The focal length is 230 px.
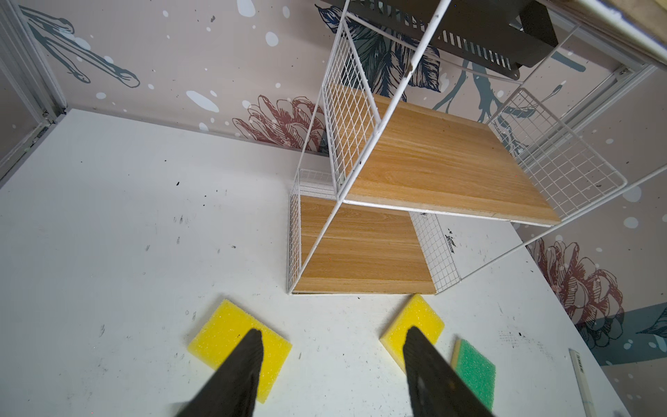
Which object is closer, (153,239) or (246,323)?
(246,323)

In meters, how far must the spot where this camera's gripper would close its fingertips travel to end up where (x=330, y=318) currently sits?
0.32

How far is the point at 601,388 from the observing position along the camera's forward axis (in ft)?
1.58

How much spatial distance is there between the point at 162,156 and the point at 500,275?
797 mm

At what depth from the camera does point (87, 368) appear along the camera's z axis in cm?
26.7

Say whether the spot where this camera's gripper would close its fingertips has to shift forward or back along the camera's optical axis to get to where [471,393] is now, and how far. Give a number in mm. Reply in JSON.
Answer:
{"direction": "back", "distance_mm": 31}

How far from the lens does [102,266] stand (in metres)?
0.33

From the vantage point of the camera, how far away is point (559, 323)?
0.55 meters

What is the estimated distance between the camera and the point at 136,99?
0.49m

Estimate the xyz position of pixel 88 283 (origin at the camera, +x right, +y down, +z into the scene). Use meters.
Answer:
(-0.324, 0.099, 0.311)

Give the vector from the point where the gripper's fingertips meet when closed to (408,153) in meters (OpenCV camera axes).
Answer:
(0.090, -0.106, 0.184)

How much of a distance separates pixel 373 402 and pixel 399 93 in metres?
0.39

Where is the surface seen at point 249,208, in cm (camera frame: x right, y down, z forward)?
(-16.0, 0.9, 45.5)

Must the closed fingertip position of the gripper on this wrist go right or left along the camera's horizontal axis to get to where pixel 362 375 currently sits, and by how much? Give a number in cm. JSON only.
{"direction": "right", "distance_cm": 4.6}

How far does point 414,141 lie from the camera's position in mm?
297

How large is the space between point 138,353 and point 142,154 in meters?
0.33

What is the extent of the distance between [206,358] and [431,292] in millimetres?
393

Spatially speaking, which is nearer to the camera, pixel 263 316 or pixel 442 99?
pixel 263 316

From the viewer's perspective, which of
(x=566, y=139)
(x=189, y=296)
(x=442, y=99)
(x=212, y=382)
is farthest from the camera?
(x=566, y=139)

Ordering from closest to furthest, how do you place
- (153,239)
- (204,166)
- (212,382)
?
(212,382) → (153,239) → (204,166)

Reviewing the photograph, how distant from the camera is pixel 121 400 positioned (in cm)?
26.2

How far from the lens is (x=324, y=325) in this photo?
1.239ft

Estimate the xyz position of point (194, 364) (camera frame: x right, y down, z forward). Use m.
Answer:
(-0.176, 0.192, 0.299)

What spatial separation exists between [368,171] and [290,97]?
0.38 meters

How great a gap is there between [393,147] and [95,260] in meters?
0.43

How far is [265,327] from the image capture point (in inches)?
12.95

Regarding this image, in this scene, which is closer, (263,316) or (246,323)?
(246,323)
